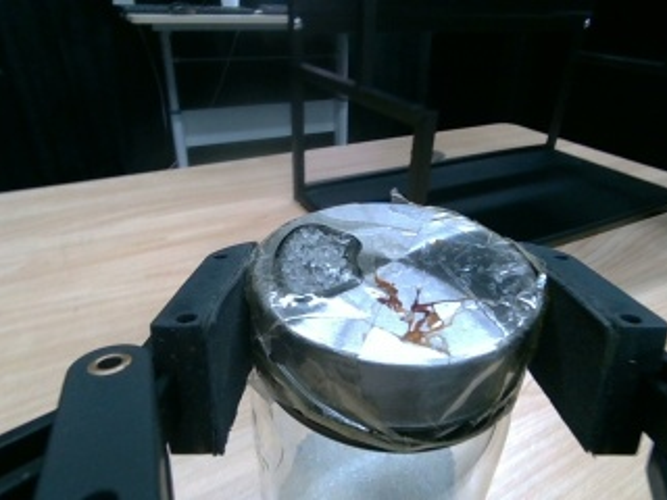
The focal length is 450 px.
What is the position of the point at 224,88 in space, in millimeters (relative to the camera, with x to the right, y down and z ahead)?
(-416, -616, 1730)

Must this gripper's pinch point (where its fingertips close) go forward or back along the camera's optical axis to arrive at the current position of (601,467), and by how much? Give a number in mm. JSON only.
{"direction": "forward", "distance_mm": 70}

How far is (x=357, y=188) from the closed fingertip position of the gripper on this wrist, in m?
0.306

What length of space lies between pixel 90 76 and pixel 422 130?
6.012 feet

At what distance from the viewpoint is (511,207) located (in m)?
0.388

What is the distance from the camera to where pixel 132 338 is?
0.819ft

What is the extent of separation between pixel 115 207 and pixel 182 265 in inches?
4.83

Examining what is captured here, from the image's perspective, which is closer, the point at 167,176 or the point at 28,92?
the point at 167,176

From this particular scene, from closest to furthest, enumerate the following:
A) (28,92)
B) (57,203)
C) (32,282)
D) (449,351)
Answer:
(449,351)
(32,282)
(57,203)
(28,92)

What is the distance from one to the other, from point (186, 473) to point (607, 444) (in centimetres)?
16.2

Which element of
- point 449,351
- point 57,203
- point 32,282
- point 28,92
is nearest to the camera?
point 449,351

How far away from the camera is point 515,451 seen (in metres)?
0.190

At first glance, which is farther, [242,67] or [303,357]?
[242,67]

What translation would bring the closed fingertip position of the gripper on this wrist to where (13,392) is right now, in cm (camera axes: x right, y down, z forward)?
(-16.7, 6.2, 10.7)

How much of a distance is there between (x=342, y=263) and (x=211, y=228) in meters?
0.299

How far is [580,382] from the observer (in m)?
0.073

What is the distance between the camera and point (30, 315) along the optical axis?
27.1 centimetres

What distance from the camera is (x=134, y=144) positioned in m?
1.886

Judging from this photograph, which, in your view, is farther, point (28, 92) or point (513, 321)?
point (28, 92)

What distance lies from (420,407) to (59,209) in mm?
416

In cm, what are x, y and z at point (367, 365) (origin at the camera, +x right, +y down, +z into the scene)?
(0.5, 1.6, 6.1)

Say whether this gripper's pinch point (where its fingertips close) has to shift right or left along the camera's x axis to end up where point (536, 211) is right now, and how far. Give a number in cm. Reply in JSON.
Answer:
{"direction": "right", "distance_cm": 16.2}

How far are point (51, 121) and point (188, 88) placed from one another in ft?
1.764

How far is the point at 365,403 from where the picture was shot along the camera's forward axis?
0.208 ft

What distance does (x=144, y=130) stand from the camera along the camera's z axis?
1.882 meters

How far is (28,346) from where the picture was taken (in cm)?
24.8

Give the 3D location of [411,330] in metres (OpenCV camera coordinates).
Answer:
(0.011, 0.012, 0.065)
